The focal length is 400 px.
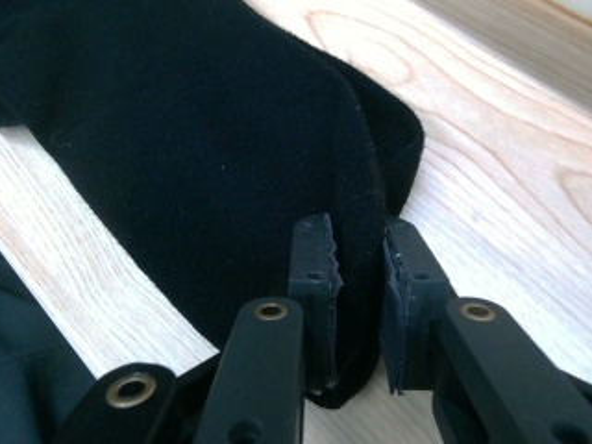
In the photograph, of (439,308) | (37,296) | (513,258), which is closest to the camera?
(439,308)

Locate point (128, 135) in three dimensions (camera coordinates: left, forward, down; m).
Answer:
(0.051, 0.124, -0.026)

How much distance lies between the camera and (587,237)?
0.104 meters

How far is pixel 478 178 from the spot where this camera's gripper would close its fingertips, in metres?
0.044

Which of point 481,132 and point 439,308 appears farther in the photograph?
point 481,132

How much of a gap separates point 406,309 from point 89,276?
102 mm

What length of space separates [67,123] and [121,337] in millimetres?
71

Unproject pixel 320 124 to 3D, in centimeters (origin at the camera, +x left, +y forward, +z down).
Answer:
(-0.7, 10.8, -2.6)

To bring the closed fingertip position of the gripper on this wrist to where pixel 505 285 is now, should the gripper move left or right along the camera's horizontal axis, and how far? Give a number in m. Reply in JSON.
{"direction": "right", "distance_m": 0.042}

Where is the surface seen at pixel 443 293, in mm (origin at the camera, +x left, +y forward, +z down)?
(-25, 68, 12)

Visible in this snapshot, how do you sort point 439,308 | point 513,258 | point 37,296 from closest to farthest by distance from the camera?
point 439,308 → point 513,258 → point 37,296

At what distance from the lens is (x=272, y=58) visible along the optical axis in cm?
12.0

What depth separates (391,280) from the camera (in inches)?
3.09

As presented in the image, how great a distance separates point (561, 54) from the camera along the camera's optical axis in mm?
119

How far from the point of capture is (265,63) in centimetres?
12.0

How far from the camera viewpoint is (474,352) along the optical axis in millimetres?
53

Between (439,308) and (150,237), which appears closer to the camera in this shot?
(439,308)

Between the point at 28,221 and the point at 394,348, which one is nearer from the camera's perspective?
the point at 394,348

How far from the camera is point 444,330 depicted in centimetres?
6.1

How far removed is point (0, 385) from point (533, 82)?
25.4cm

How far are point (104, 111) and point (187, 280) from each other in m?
0.065

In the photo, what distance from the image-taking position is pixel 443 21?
0.130 meters

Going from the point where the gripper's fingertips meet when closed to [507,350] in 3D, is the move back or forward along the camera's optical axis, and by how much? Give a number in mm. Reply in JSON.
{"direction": "back", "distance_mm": 58}

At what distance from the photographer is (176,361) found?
111mm

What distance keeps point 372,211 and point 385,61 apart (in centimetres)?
6.6

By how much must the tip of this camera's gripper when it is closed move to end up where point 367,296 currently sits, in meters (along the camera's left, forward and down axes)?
(-0.001, -0.026, 0.008)

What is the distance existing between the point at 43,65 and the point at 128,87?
3.3cm
